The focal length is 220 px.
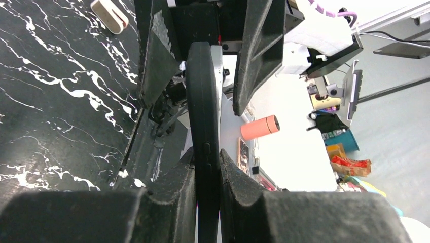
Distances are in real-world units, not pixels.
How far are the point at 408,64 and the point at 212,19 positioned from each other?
3212mm

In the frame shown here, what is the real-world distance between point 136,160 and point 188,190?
12.76 inches

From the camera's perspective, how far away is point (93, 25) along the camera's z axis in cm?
38.7

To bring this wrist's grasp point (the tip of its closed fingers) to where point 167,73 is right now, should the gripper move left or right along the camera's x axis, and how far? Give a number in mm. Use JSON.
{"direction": "left", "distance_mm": 35}

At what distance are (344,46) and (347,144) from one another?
2439mm

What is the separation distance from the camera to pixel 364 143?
242.4 centimetres

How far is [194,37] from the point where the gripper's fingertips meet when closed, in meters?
0.108

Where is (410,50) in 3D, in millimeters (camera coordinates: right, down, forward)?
(538, -197, 584)

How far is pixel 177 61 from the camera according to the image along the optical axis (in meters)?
0.204

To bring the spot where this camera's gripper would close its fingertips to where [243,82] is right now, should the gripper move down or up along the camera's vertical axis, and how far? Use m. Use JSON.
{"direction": "up", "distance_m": 0.043}

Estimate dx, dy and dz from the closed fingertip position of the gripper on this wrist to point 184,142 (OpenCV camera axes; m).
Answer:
(-0.059, 0.026, 0.359)

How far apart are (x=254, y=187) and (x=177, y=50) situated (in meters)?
0.161

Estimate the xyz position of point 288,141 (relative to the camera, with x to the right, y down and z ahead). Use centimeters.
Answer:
(85.7, 19.6, 241.2)

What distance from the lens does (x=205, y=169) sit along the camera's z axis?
10.4 cm

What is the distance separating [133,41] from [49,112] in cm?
25.2

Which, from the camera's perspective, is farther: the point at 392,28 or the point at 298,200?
the point at 392,28

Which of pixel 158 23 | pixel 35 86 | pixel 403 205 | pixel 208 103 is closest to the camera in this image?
pixel 208 103

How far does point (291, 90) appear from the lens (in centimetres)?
264.3

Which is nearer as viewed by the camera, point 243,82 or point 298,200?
point 298,200

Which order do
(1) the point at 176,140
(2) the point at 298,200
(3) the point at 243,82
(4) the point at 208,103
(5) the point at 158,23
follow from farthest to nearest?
(1) the point at 176,140
(5) the point at 158,23
(3) the point at 243,82
(4) the point at 208,103
(2) the point at 298,200

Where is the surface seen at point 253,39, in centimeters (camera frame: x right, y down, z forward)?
(2.7, -5.3, 13.8)

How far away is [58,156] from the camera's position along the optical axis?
273 mm

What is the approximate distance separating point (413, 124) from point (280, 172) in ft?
4.915

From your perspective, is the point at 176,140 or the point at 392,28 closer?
the point at 176,140

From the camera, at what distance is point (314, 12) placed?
33.6 cm

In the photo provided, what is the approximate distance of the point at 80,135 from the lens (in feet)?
1.002

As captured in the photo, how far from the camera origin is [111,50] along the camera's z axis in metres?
0.404
